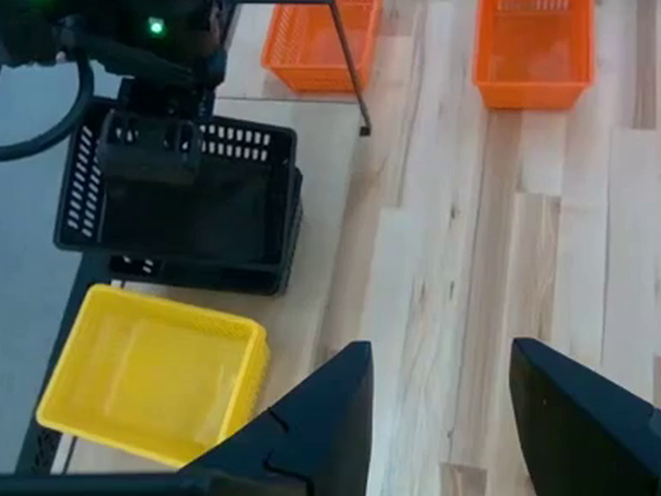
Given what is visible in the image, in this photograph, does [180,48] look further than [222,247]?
No

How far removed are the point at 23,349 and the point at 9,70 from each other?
1.017m

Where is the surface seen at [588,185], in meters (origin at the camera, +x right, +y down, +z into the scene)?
(0.253, -0.061, 0.519)

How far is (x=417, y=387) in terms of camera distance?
0.489 meters

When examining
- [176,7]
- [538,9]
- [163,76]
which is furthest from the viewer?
[538,9]

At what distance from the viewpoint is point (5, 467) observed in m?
1.474

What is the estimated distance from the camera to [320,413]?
7.4 cm

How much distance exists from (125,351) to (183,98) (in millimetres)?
242

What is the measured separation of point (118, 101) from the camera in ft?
1.156

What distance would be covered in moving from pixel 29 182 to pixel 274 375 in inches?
63.10

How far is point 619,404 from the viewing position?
0.234ft

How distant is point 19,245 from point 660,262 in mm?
1753

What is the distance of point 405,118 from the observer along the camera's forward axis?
0.596 metres

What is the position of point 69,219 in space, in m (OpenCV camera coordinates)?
(-0.192, -0.020, 0.433)

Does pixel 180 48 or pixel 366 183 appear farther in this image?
pixel 366 183

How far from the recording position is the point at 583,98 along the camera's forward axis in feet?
1.819

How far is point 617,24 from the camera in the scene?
1.892ft

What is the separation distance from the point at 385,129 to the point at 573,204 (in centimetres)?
21.1

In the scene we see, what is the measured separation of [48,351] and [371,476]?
1.365m

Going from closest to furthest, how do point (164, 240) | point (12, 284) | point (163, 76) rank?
1. point (163, 76)
2. point (164, 240)
3. point (12, 284)

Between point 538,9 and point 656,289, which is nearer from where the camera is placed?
point 656,289

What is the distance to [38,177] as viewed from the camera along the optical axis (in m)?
1.820

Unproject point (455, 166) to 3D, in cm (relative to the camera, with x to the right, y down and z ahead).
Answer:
(12.9, -8.3, 56.1)
